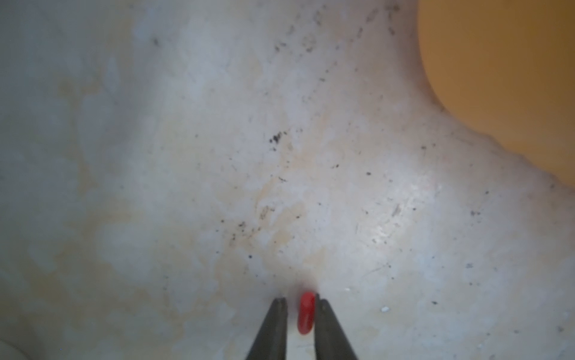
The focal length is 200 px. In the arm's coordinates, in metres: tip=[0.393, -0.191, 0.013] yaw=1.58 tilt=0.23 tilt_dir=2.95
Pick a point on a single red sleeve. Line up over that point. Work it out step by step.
Single red sleeve: pixel (306, 311)
Where the gripper would land: (293, 303)
Offset right in the picture ≈ 0.005 m
Offset up in the picture ≈ -0.002 m
Picture right, in the arm's axes = (cos(yaw), sin(yaw)) = (cos(1.58), sin(1.58)) = (-0.009, 1.000)
Picture up, in the arm's axes = (-sin(yaw), cos(yaw)) = (-1.000, -0.009)
Move = offset right * picture right + offset up * picture up = 0.005 * (-0.009, 1.000) + (-0.002) * (-1.000, -0.009) = (0.002, 0.005) m
New position = tip + move = (0.393, -0.191) + (0.002, 0.005) = (0.395, -0.186) m
Length of the move = sqrt(0.002^2 + 0.005^2) = 0.005 m
Lined up before moving (within 0.02 m)? 0.005 < 0.02, so yes
